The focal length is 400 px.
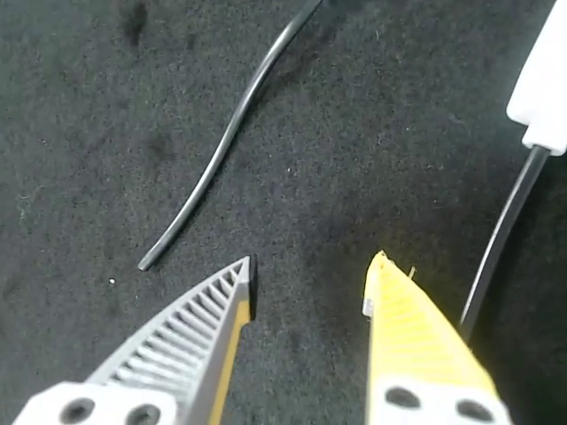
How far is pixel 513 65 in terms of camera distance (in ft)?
0.452

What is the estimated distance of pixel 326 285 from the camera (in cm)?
14.9

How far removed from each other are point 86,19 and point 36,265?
124 millimetres

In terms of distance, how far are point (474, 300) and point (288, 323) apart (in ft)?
0.211

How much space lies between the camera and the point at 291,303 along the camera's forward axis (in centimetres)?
15.2

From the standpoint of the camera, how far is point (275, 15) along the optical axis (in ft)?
0.555

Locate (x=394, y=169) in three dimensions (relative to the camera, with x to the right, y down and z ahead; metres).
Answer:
(0.044, -0.014, 0.146)

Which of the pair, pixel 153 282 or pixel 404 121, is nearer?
pixel 404 121

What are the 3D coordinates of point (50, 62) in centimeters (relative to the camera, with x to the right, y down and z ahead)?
(-11.4, -7.4, 20.7)

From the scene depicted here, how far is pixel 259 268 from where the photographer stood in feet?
0.518

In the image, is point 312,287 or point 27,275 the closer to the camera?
point 312,287

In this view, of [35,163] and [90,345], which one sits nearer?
[90,345]

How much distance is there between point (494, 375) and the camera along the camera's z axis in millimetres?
129

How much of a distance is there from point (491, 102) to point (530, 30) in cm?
2.8

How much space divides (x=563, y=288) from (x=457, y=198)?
4.1cm

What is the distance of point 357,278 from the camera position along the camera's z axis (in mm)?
146

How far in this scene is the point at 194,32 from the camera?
0.181 metres
